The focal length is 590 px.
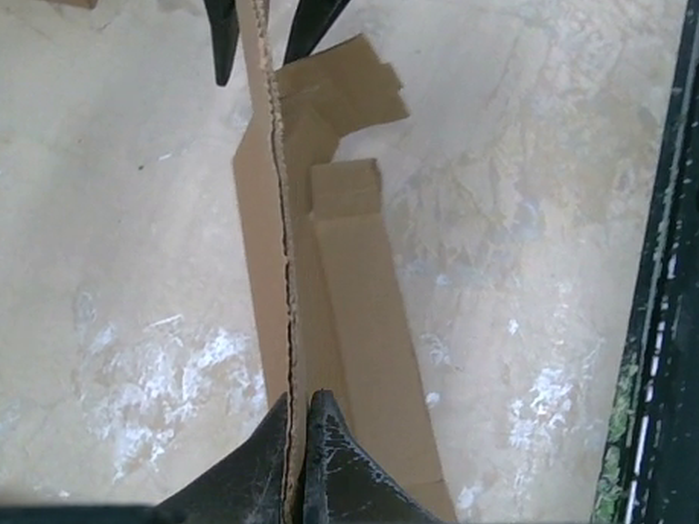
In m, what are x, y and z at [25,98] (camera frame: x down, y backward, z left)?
(-0.113, -0.414, 0.225)

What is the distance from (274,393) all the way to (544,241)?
0.203 metres

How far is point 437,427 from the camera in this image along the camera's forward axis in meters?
0.349

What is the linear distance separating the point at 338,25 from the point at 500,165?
0.523ft

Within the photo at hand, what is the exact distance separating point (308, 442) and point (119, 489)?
10.64 inches

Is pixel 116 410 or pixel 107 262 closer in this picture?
pixel 116 410

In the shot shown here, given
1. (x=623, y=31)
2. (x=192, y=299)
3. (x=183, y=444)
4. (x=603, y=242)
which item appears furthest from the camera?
(x=623, y=31)

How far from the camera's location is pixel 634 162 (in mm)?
424

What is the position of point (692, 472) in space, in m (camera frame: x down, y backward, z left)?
(0.126, -0.344, -0.204)

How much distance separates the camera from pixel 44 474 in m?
0.327

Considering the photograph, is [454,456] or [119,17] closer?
[454,456]

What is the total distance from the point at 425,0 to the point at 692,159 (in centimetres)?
22.6

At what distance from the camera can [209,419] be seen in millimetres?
343

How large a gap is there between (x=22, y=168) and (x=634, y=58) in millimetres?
446

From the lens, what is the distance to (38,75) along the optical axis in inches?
16.58

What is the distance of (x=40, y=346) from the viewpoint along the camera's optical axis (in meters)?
0.353

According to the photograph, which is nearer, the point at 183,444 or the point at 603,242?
the point at 183,444

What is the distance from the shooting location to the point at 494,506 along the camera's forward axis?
0.335 meters

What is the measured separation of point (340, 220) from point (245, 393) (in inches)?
4.83

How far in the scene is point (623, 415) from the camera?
1.175 feet

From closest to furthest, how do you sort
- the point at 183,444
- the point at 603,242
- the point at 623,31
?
1. the point at 183,444
2. the point at 603,242
3. the point at 623,31

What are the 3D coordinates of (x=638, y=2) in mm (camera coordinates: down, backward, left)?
(-201, -476, -225)

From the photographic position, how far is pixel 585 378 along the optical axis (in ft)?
1.200
